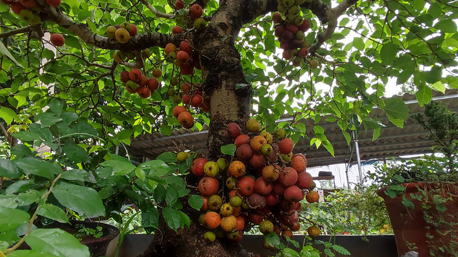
the small green plant at [88, 231] vs the green leaf at [79, 199] closest	the green leaf
